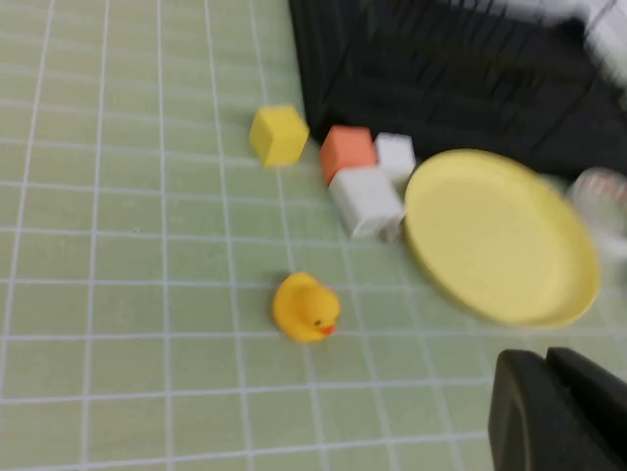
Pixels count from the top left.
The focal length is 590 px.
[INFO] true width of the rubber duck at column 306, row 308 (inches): 2.1
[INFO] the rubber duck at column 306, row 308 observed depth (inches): 16.7
